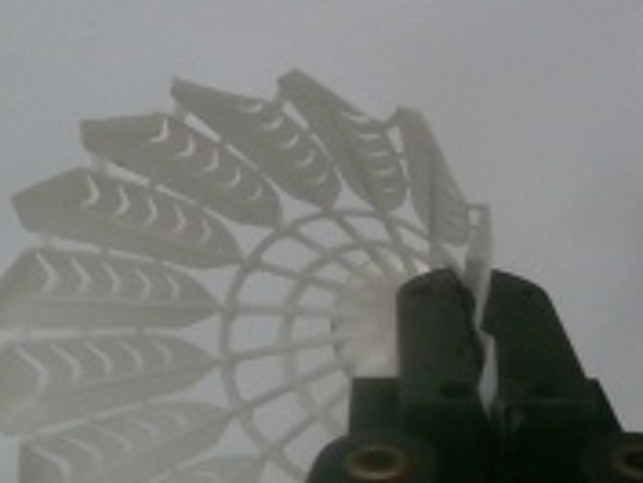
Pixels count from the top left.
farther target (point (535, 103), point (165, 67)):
point (535, 103)
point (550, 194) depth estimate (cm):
45.1
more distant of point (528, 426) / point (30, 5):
point (30, 5)
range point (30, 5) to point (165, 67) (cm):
6.9
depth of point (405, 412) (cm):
8.3
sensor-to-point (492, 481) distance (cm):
8.2
